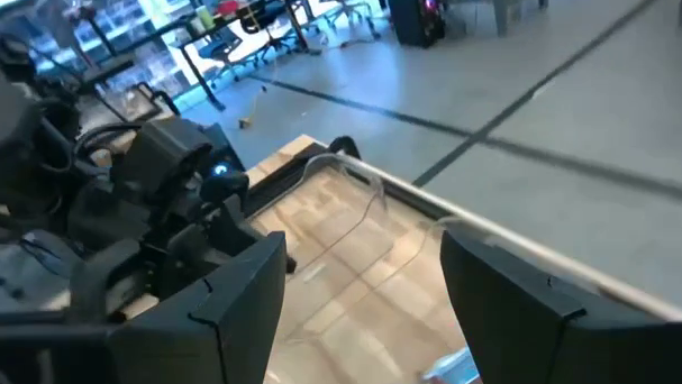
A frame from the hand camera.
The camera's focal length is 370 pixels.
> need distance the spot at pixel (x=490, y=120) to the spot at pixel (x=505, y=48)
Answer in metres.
1.06 meters
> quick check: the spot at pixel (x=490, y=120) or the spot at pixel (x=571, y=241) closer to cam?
the spot at pixel (x=571, y=241)
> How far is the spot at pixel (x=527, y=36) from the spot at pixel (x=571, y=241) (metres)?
2.18 meters
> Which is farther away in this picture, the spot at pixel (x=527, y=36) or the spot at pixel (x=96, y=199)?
the spot at pixel (x=527, y=36)
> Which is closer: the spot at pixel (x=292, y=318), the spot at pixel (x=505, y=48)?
the spot at pixel (x=292, y=318)
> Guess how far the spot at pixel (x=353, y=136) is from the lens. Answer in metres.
2.69 meters
